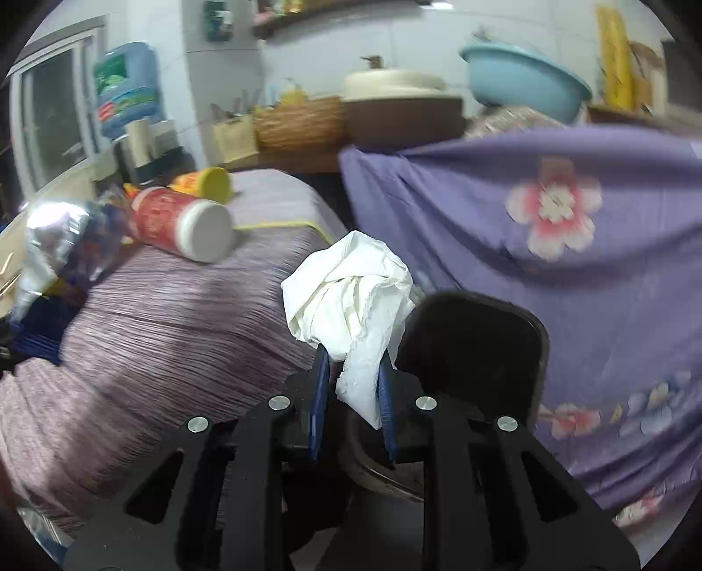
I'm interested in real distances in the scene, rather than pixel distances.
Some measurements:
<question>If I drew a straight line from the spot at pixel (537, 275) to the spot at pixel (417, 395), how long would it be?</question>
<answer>Approximately 422 mm.</answer>
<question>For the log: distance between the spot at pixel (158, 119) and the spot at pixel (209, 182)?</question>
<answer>Approximately 816 mm.</answer>
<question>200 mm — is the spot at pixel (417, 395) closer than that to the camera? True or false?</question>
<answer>True.</answer>
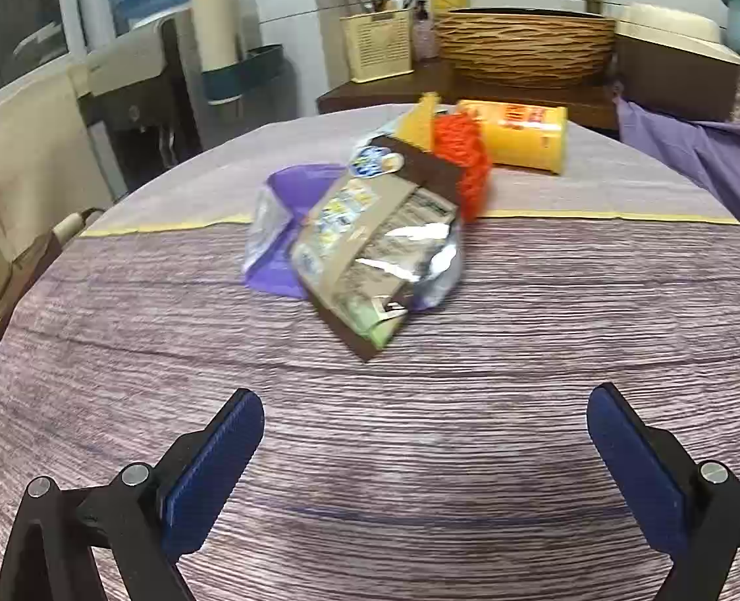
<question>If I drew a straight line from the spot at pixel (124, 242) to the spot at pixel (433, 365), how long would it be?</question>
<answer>Approximately 372 mm.</answer>
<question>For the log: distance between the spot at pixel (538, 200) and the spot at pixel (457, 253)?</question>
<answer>Approximately 145 mm.</answer>
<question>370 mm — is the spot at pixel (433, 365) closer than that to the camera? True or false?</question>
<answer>True.</answer>
